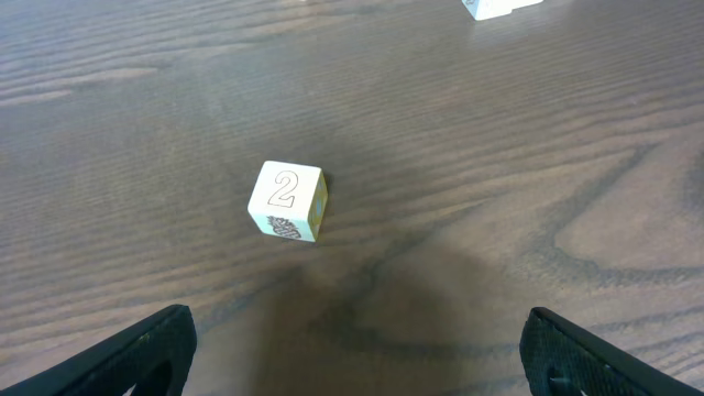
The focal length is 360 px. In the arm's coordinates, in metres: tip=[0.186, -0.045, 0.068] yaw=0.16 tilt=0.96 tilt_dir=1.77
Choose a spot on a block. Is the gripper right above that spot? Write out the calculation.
Block: pixel (289, 194)
Where the gripper would land: (361, 355)
Gap right in the picture ≈ -0.033 m
Gap up in the picture ≈ 0.069 m
Picture right, in the arm's axes = (cos(yaw), sin(yaw)) = (cos(0.16), sin(0.16)) = (0.987, 0.159)
Picture up, in the arm's axes = (-sin(yaw), cos(yaw)) = (-0.159, 0.987)
Move = gap right × picture right + gap up × picture up = -0.033 × (0.987, 0.159) + 0.069 × (-0.159, 0.987) = (-0.044, 0.063) m
New position = tip + move = (0.186, -0.045) + (-0.044, 0.063) = (0.142, 0.018) m
Length of the move = √((-0.044)² + 0.063²) = 0.077 m
Lined up (within 0.02 m)? 0.077 ≥ 0.02, so no
